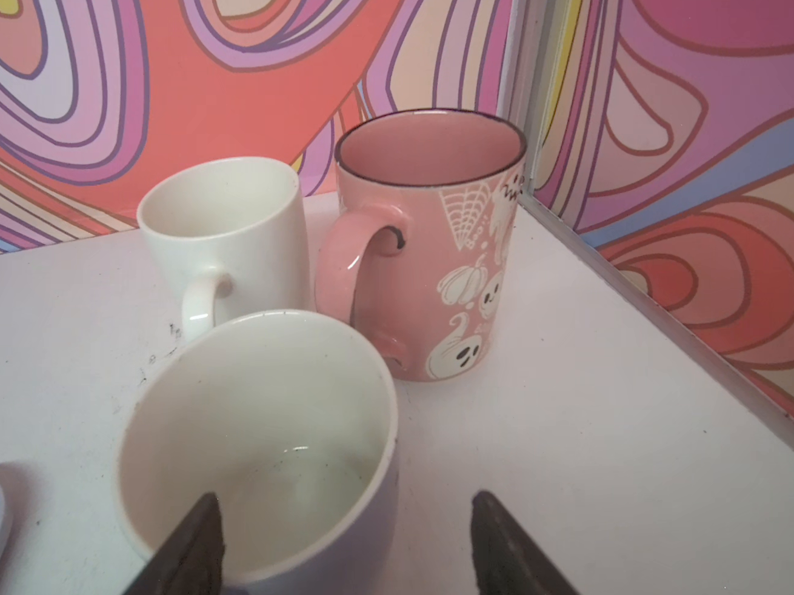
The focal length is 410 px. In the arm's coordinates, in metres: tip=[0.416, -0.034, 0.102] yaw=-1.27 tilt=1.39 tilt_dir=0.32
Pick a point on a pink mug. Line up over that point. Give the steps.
Pink mug: pixel (412, 257)
Spot straight below the gripper: (333, 516)
Gap right in the picture ≈ 0.034 m
Gap up in the picture ≈ 0.103 m
Picture right, in the arm's axes = (cos(yaw), sin(yaw)) = (cos(-1.27), sin(-1.27)) = (0.296, -0.955)
Picture up, in the arm's axes = (-sin(yaw), cos(yaw)) = (0.955, 0.296)
Move = gap right · picture right + gap up · picture up = 0.034 · (0.296, -0.955) + 0.103 · (0.955, 0.296) = (0.108, -0.002) m
New position = tip + move = (0.416, -0.034) + (0.108, -0.002) = (0.524, -0.036) m
Length of the move = √(0.108² + (-0.002)²) = 0.108 m
Lined up to begin with (within 0.02 m)? 0.108 ≥ 0.02, so no
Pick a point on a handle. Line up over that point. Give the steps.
Handle: pixel (210, 285)
Spot straight below the gripper: (333, 516)
Gap right in the picture ≈ -0.053 m
Gap up in the picture ≈ 0.094 m
Picture right, in the arm's axes = (cos(yaw), sin(yaw)) = (cos(-1.27), sin(-1.27)) = (0.296, -0.955)
Picture up, in the arm's axes = (-sin(yaw), cos(yaw)) = (0.955, 0.296)
Move = gap right · picture right + gap up · picture up = -0.053 · (0.296, -0.955) + 0.094 · (0.955, 0.296) = (0.074, 0.078) m
New position = tip + move = (0.416, -0.034) + (0.074, 0.078) = (0.490, 0.044) m
Length of the move = √(0.074² + 0.078²) = 0.108 m
Lined up to begin with (within 0.02 m)? 0.108 ≥ 0.02, so no
